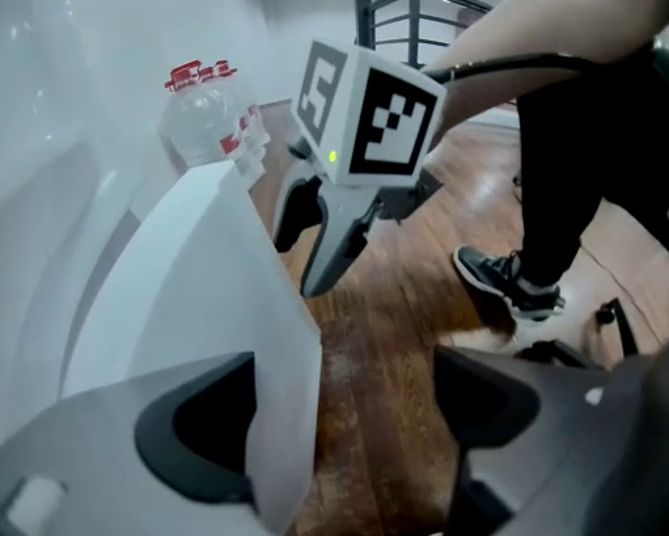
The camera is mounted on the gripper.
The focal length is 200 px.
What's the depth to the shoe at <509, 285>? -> That's 328 mm.
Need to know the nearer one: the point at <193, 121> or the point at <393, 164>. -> It's the point at <393, 164>.
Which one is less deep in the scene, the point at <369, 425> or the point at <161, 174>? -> The closer one is the point at <369, 425>.
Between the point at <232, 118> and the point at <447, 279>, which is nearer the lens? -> The point at <447, 279>.
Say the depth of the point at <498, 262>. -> The depth is 360 mm.
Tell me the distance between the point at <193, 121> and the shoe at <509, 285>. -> roughly 999 mm
